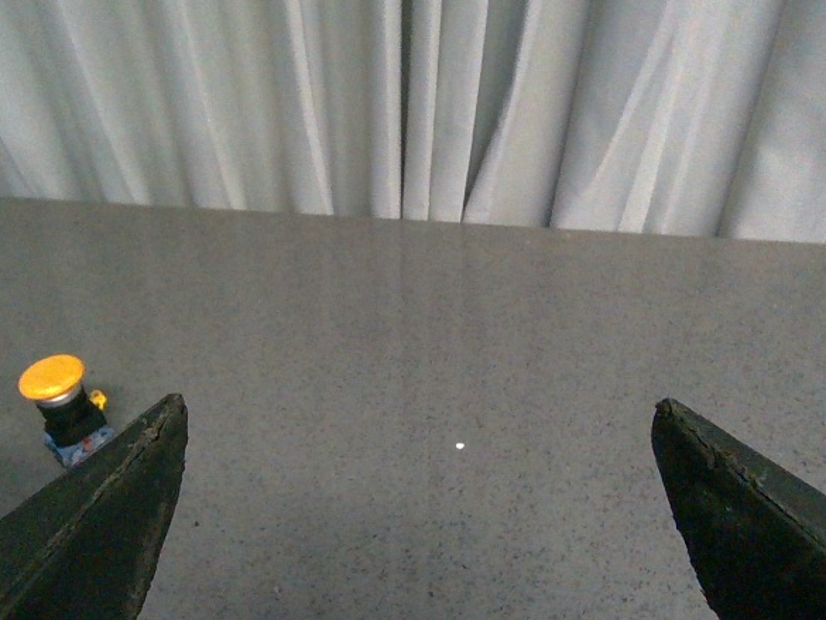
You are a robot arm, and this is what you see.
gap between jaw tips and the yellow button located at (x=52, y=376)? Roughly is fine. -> 327 mm.
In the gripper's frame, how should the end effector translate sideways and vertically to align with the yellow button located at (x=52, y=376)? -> Left 210 mm, down 153 mm.
